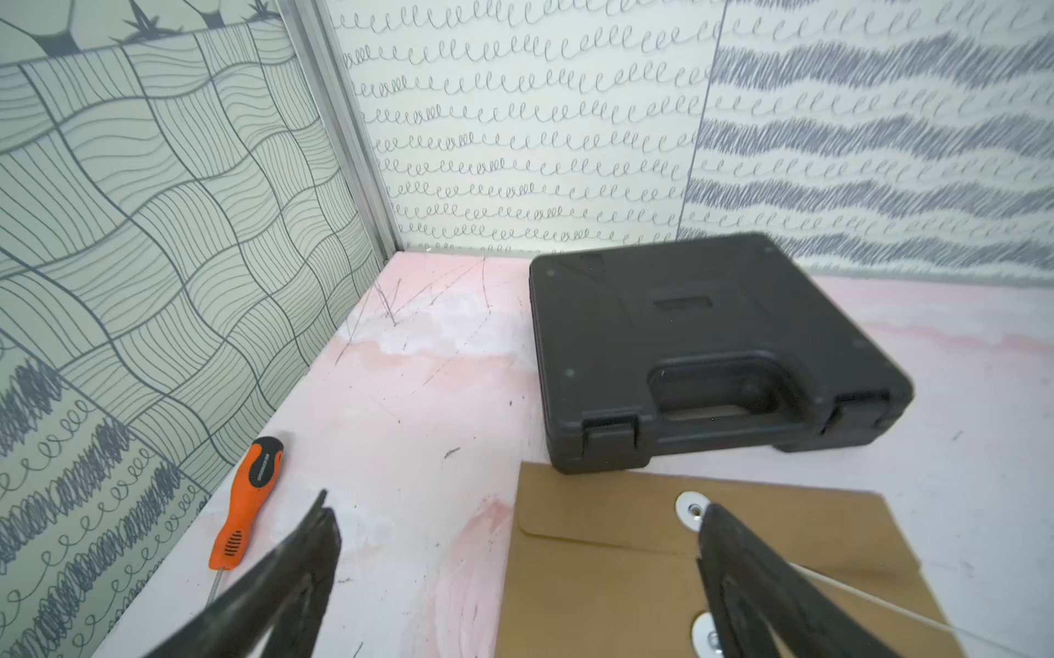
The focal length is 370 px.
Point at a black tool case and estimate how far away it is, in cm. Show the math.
Position in the image: (697, 348)
Endpoints: (539, 365), (863, 333)
Span in pixels = sqrt((863 - 539)**2 + (365 - 333)**2) = 326 px
Physical span ~ 22.4 cm
Depth = focal length * physical span / span in pixels = 370 * 22.4 / 326 = 25.4 cm
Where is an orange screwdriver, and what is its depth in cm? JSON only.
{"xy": [261, 464], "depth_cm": 28.3}
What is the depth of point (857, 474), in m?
0.25
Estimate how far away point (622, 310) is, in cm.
29.5
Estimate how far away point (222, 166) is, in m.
0.32
